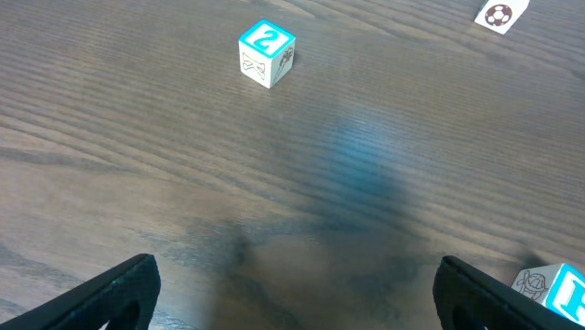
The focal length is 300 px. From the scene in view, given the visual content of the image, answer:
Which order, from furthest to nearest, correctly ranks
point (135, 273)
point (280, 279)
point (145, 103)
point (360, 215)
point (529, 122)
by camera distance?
point (529, 122) → point (145, 103) → point (360, 215) → point (280, 279) → point (135, 273)

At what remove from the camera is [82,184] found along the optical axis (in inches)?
7.19

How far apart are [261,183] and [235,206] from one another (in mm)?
22

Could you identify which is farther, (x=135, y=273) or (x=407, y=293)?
(x=407, y=293)

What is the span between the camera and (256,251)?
175 mm

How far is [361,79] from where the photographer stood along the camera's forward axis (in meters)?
0.242

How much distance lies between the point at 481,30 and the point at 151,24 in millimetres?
301

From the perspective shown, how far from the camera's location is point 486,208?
201mm

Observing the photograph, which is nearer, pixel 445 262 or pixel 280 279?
pixel 445 262

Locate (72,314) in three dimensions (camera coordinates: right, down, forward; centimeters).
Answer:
(-4.5, 3.0, 6.1)

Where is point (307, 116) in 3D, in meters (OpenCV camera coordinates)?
(0.011, -0.035, 0.220)

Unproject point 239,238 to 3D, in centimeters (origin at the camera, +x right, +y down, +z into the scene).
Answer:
(-3.1, 4.3, 17.7)

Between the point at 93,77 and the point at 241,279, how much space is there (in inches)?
7.07

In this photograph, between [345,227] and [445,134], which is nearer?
[345,227]

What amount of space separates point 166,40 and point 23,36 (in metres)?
0.104

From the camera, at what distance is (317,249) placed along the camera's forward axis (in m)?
0.178

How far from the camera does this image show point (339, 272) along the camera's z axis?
0.173m

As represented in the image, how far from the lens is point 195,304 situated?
0.160m

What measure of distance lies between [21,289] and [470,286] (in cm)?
20.4

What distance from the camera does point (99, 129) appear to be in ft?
0.658

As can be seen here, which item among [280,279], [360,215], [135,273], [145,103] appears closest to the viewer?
[135,273]

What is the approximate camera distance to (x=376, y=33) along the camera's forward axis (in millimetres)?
269
